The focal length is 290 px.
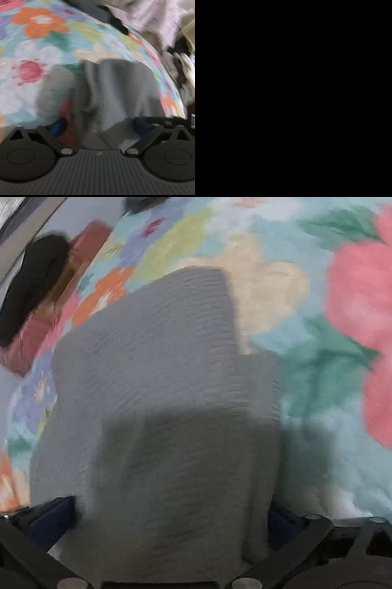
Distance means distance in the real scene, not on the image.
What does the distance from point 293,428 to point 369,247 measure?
126mm

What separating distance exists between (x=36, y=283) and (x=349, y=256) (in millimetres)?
647

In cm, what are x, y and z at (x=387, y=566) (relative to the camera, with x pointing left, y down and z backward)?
(-5.0, 4.0, -5.3)

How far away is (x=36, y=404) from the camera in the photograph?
1.383ft

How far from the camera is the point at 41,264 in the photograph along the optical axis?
1.946ft

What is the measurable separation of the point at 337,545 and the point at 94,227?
0.82m

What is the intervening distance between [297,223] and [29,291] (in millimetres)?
602

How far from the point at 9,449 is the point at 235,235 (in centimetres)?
41.3

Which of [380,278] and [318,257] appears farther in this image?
[318,257]

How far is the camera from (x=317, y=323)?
149 millimetres

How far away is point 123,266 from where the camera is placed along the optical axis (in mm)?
424

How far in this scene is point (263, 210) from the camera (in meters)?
0.24

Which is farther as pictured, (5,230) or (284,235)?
(5,230)

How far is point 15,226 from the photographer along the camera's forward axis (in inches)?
29.00

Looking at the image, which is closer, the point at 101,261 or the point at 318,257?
the point at 318,257

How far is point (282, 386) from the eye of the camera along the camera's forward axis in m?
0.14

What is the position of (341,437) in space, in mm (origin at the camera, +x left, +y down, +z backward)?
(-63, 17, -115)

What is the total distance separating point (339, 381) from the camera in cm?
12.8

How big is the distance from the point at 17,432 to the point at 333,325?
1.468 feet

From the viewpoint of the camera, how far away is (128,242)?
1.579 ft

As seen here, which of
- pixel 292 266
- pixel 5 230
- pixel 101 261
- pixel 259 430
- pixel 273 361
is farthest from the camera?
pixel 5 230

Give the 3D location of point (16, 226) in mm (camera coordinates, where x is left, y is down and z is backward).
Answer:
(561, -584, -737)

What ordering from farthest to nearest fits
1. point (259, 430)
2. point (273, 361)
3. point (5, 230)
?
1. point (5, 230)
2. point (273, 361)
3. point (259, 430)
